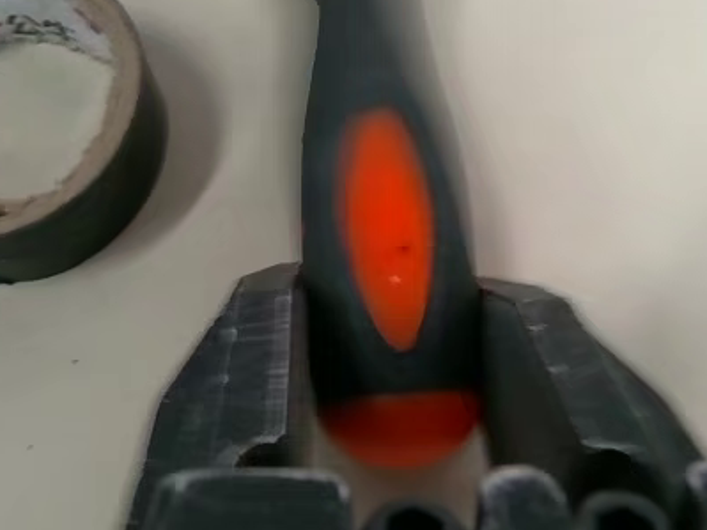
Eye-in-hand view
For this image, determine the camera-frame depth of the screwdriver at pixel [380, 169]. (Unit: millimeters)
100 millimeters
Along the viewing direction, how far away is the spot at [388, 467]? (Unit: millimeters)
96 millimeters
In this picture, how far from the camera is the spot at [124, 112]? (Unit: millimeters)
102 millimeters
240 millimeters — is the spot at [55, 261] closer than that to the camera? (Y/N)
Y
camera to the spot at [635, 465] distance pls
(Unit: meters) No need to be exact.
0.07 meters
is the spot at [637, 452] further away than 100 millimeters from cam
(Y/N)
N
